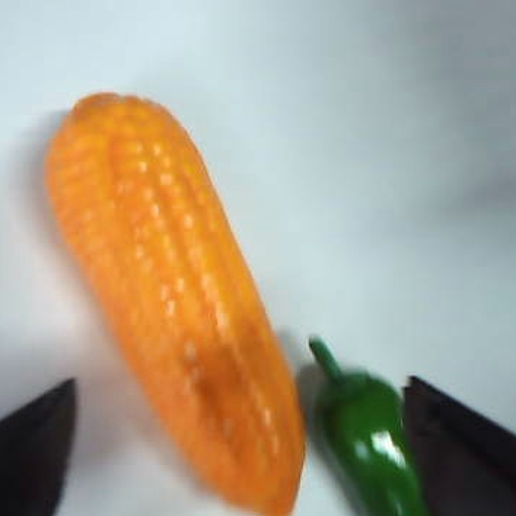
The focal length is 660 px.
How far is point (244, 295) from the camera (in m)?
0.198
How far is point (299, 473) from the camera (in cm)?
20.2
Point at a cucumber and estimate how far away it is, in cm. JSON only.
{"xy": [382, 478], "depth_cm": 20.8}
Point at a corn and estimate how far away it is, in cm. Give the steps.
Pixel: (171, 354)
Edges: (112, 340), (253, 280)
Span in the image = √((253 - 112)² + (340 - 280)²) = 153 px
Actual span ≈ 4.6 cm
Depth = focal length × actual span / span in the image = 660 × 4.6 / 153 = 19.8 cm
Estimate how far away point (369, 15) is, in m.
0.297
